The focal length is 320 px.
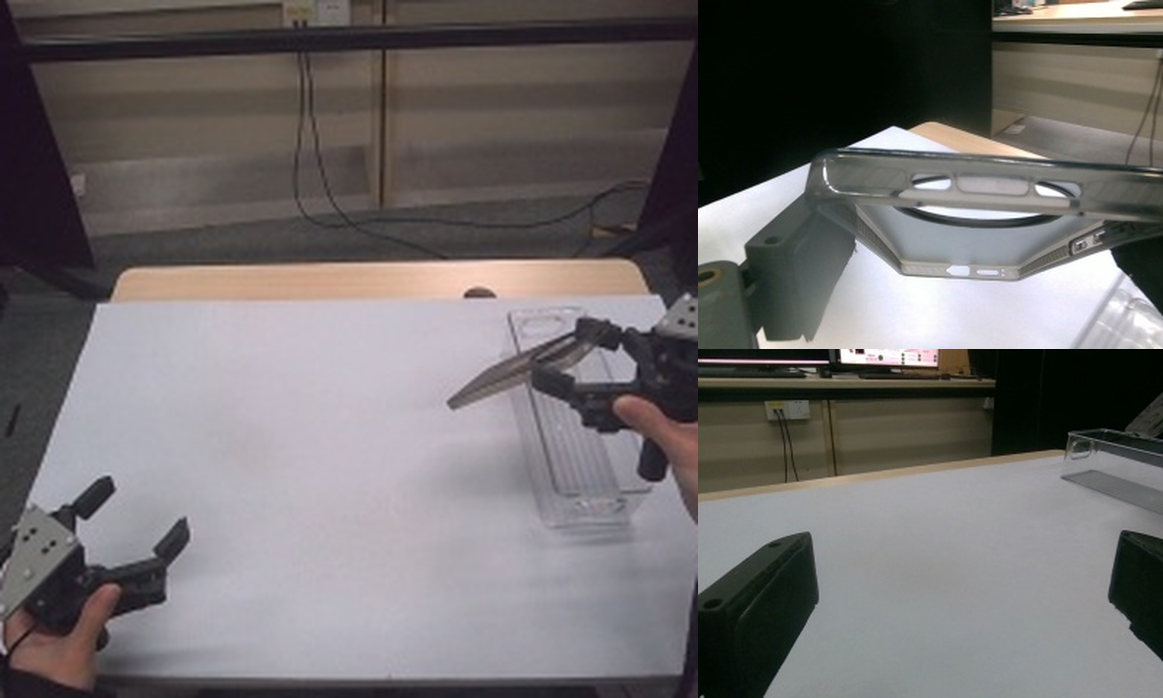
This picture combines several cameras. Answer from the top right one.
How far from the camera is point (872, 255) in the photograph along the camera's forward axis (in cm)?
38.2

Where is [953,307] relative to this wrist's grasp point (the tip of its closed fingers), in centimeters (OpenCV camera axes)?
(0.6, 12.1, 19.0)

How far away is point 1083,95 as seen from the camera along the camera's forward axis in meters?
1.44

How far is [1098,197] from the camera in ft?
0.19

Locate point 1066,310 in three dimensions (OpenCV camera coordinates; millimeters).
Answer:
(123, 123, 277)

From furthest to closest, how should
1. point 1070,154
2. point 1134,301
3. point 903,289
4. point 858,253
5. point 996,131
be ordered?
point 996,131 > point 1070,154 > point 858,253 > point 903,289 > point 1134,301

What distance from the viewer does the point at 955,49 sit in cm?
126.6

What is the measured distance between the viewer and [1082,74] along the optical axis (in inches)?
55.26

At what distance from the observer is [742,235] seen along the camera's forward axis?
1.518 ft

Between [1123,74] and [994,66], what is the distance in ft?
2.23

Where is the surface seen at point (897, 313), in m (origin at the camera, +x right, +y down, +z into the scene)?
(-0.031, 0.134, 0.308)

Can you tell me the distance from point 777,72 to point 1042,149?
1.57 metres

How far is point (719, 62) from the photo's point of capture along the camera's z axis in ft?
2.59

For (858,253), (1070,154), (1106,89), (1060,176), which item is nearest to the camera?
(1060,176)

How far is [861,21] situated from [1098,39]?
2.416ft

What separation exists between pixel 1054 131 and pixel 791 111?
1727 millimetres

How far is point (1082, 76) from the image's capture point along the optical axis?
55.35 inches

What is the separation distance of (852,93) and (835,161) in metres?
1.04

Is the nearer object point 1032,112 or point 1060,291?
point 1060,291

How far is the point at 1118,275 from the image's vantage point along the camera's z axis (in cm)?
29.6

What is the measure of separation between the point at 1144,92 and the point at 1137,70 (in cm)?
9.5

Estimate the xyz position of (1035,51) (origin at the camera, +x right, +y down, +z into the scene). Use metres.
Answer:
(0.521, -0.607, 1.524)

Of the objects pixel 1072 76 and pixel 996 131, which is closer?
pixel 1072 76

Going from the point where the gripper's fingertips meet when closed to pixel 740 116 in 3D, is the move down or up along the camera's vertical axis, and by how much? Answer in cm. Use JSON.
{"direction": "up", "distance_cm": 15.8}

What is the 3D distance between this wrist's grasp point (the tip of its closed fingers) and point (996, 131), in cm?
219.5

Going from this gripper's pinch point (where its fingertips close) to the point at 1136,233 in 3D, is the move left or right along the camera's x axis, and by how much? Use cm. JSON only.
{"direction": "right", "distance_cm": 3.1}

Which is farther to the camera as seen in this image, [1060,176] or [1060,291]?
[1060,291]
